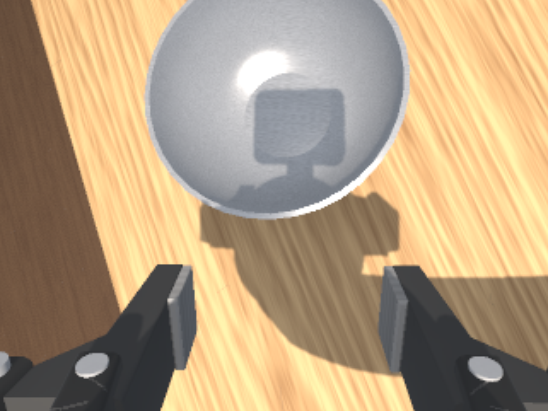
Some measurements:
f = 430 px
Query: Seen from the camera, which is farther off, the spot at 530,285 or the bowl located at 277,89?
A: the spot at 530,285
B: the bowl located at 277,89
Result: B
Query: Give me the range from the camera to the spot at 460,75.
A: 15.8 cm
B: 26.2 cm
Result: B
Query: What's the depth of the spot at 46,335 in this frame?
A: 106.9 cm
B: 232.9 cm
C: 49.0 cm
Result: A
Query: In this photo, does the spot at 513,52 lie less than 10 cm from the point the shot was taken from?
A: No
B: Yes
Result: A
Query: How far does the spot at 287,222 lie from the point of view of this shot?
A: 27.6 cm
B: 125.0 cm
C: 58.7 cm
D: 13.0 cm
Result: A
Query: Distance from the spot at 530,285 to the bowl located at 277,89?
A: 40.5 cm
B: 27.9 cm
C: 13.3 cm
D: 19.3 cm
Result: D
